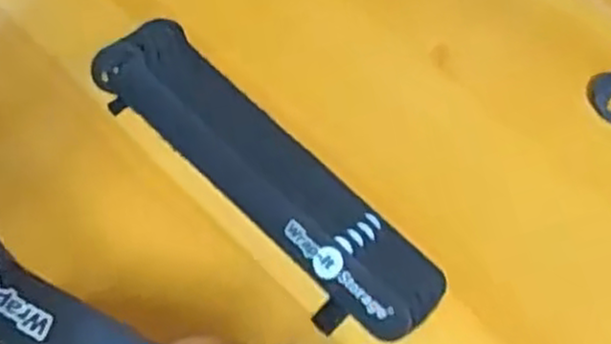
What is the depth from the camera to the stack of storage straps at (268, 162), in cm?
34.9
